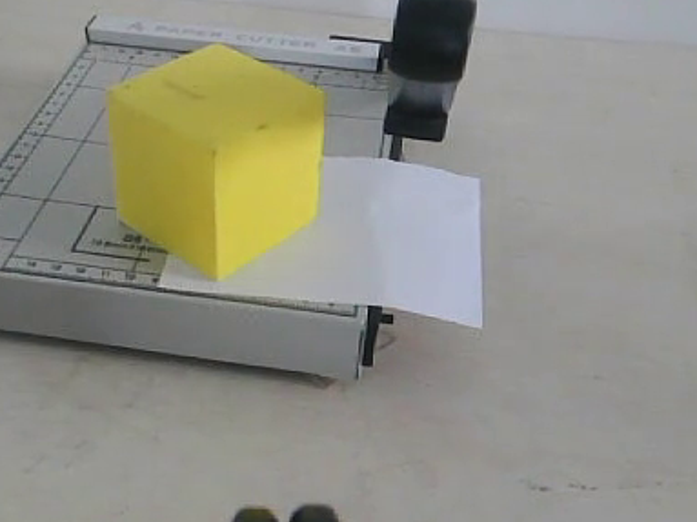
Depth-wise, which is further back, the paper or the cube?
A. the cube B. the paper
B
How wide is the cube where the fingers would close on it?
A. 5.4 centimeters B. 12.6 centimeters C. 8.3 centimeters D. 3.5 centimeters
C
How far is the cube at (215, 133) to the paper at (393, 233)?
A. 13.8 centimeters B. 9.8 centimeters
B
